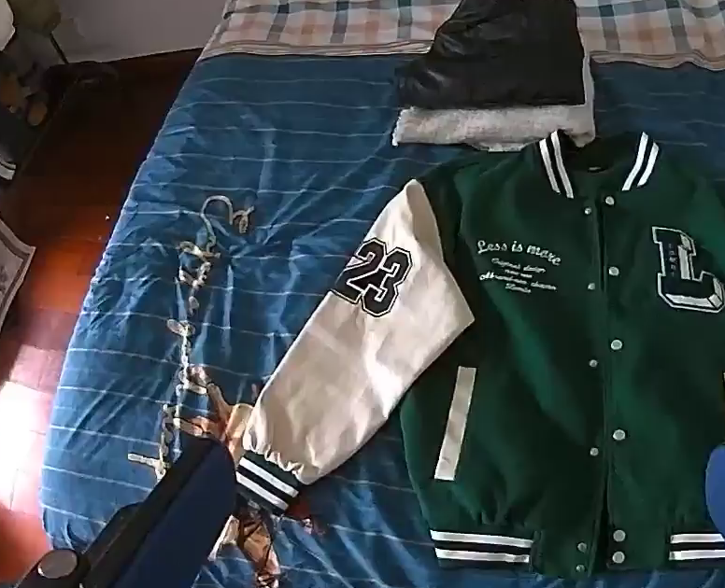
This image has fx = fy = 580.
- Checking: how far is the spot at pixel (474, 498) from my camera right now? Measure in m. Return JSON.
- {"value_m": 0.561}
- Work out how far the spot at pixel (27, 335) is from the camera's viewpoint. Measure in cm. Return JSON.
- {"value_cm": 142.1}
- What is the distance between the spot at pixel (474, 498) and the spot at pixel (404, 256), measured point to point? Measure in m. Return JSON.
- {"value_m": 0.319}
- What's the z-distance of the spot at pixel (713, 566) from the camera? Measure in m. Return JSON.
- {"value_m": 0.472}
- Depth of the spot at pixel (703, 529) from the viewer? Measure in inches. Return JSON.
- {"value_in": 19.0}
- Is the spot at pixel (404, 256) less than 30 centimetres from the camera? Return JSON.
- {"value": false}
